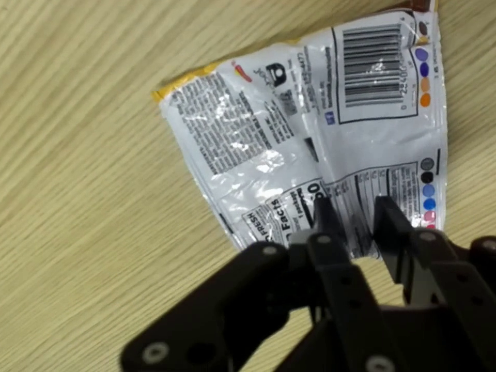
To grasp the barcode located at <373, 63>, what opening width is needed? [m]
0.025 meters.
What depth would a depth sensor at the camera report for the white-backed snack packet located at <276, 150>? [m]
0.175 meters.
